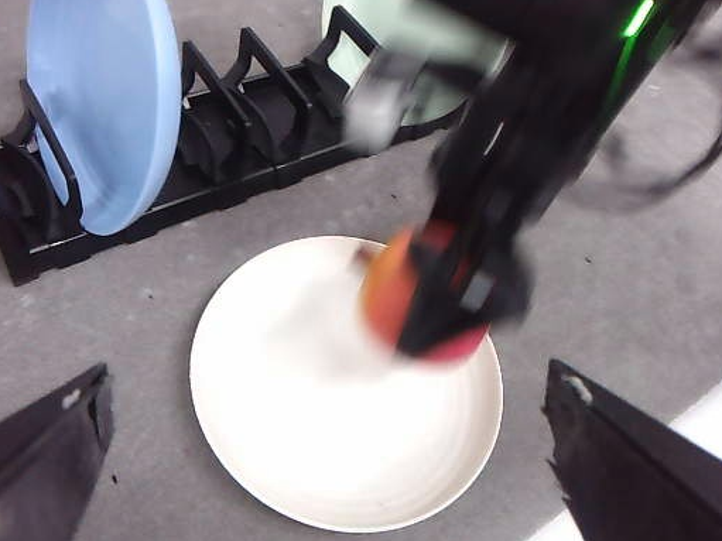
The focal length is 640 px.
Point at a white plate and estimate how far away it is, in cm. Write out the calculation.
Pixel: (355, 438)
Edges: (220, 287), (460, 494)
Size in pixels = sqrt((460 - 220)^2 + (494 - 287)^2) = 317 px
Real size: about 20.0 cm
Distance from the camera = focal length * real size / size in pixels = 640 * 20.0 / 317 = 40.4 cm
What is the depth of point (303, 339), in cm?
44.7
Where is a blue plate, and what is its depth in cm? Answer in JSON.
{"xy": [103, 61], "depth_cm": 45.8}
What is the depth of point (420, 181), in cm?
56.3
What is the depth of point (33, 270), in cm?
44.2
